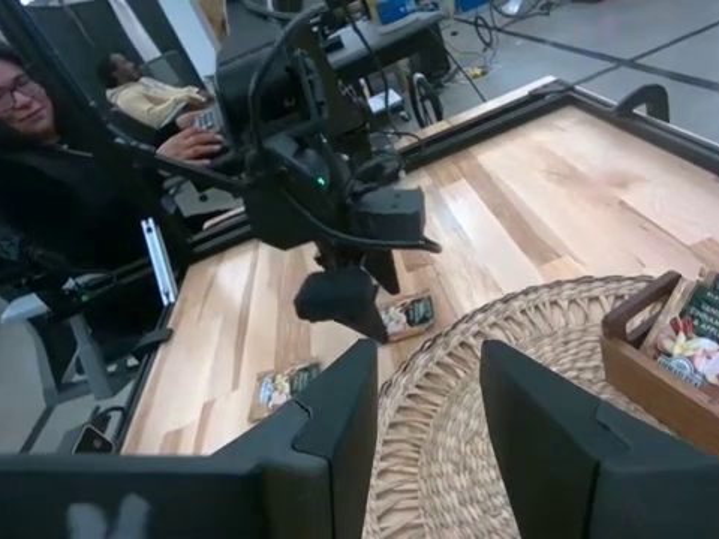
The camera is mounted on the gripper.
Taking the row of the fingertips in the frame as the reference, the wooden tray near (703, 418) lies below it.
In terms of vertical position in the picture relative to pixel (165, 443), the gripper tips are further up.
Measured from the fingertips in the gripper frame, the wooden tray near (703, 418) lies 181 millimetres right, 127 millimetres down and 143 millimetres forward.
